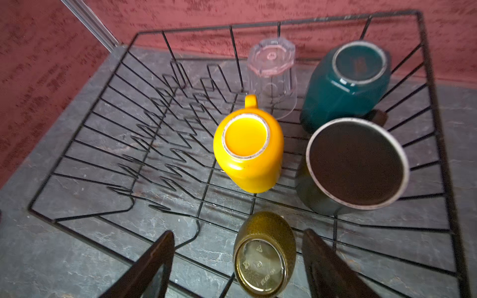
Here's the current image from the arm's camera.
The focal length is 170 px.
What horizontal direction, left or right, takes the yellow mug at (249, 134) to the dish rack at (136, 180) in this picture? Left.
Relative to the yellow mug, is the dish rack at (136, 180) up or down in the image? Down.
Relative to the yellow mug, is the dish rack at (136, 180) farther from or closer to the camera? Farther.
